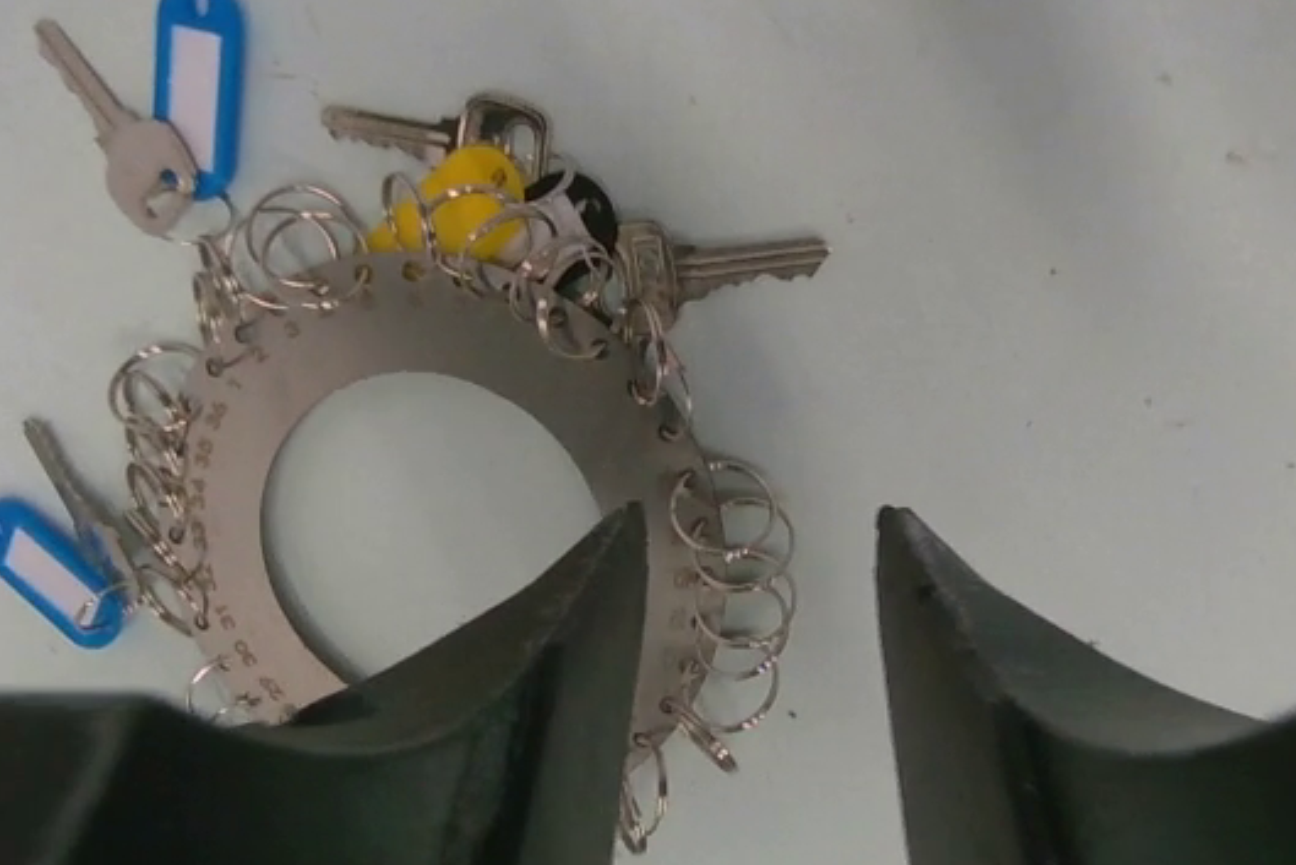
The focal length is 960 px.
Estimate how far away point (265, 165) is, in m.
0.22
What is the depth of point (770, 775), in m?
0.23
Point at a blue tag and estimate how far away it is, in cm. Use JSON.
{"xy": [33, 555], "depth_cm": 24.4}
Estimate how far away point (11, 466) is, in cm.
24.2
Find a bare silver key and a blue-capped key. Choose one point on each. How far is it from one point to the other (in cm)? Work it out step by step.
Bare silver key: at (153, 170), depth ~ 21.8 cm
Blue-capped key: at (202, 40), depth ~ 21.0 cm
Offset in the image plane ~ 3.1 cm
Depth offset = 21.8 - 21.0 = 0.8 cm
Distance = sqrt(offset in the image plane**2 + depth offset**2) = sqrt(3.1**2 + 0.8**2) = 3.2 cm
